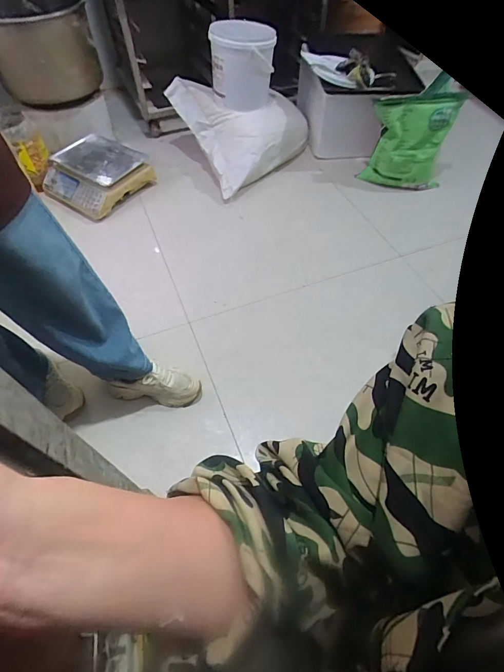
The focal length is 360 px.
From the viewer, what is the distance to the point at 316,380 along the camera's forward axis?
1.060 meters

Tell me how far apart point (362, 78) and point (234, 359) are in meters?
1.259

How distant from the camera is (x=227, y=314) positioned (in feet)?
3.831

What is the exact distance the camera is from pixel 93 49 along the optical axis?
56.76 inches

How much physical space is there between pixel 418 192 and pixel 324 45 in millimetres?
740

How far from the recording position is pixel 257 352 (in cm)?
111.3

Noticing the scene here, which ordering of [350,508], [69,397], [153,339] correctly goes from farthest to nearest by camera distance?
[153,339], [69,397], [350,508]

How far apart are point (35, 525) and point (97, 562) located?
0.041m

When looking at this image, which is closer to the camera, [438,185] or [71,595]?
[71,595]

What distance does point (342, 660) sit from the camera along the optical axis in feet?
1.329

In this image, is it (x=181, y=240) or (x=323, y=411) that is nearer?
(x=323, y=411)

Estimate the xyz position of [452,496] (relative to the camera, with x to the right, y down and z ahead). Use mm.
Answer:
(115, 92, 209)

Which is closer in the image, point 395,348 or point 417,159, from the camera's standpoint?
point 395,348

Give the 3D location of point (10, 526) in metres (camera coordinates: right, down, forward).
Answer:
(-0.111, 0.087, 0.166)

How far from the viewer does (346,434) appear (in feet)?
0.965

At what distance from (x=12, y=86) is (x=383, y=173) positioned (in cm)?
152.1

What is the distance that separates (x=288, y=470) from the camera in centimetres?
30.2

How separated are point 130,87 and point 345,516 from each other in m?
1.901

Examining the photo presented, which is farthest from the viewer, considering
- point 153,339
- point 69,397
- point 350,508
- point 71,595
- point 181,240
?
point 181,240

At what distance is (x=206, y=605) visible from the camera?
0.232m

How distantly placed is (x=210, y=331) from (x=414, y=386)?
0.921 m

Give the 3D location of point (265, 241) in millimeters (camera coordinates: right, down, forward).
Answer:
(53, -385, 1480)

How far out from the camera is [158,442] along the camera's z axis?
0.930 meters
